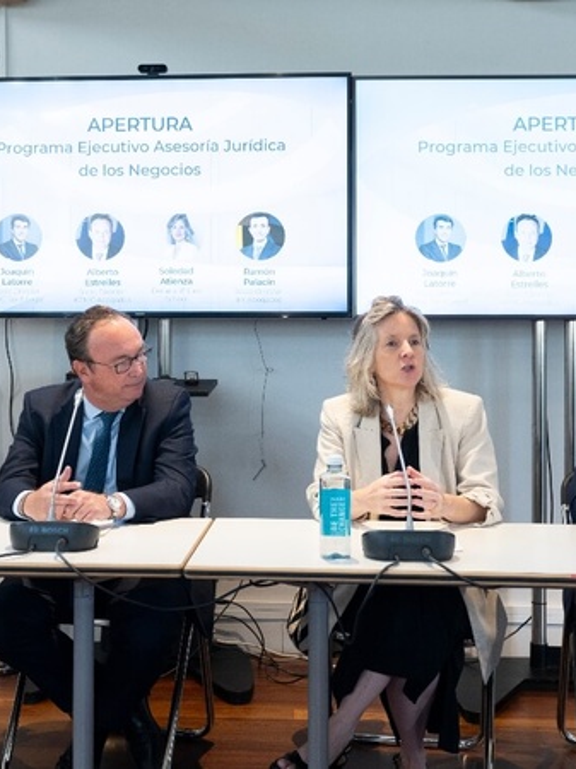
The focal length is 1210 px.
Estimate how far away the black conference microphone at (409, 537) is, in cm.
260.9
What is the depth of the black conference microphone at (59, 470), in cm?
268.9
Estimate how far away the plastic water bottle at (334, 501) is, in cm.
272.5
